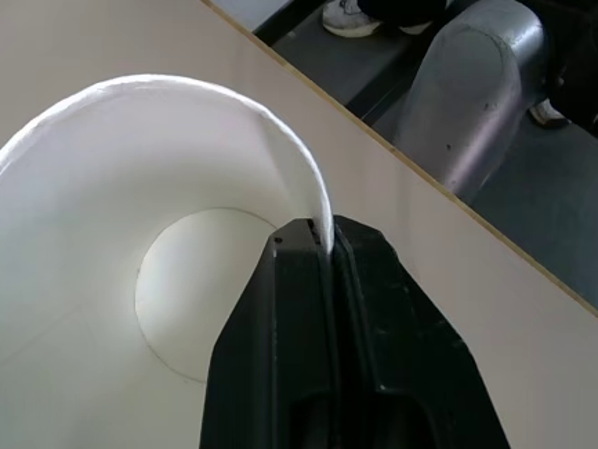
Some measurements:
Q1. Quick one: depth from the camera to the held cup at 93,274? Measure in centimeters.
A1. 13.0cm.

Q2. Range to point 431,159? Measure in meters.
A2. 0.486m.

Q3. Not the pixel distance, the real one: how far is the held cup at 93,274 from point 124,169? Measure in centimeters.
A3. 3.3cm.

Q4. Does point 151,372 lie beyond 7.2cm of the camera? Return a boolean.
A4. True

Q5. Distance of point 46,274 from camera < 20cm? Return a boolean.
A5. True

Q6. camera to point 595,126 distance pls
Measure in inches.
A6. 15.8in.

